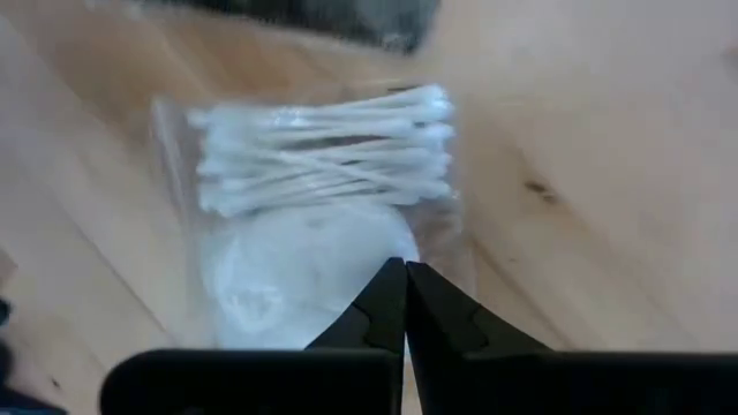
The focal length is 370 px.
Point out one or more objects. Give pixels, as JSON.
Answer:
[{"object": "clear cotton-swab bag", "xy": [323, 219]}]

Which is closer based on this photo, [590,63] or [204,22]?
[590,63]

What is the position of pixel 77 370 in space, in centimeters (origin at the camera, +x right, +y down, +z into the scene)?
(-13.7, 7.6, 17.4)

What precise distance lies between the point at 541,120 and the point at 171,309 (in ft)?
0.50

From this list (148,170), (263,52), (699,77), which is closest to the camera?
(699,77)

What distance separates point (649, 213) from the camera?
0.333 ft

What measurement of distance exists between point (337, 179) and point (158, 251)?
0.282ft

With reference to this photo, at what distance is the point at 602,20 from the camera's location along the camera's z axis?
0.10m

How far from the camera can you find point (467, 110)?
0.11 meters

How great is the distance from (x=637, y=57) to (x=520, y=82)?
0.093 feet

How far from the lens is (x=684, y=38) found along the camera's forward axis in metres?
0.09

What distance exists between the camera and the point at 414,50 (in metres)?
0.11

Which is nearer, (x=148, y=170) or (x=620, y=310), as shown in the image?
(x=620, y=310)

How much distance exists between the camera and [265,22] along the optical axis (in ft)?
0.39

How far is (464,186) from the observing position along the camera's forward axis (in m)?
0.11

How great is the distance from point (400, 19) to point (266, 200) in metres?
0.07

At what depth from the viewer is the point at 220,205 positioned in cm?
13.0

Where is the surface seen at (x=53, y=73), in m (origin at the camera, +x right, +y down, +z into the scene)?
(-0.122, -0.053, 0.144)
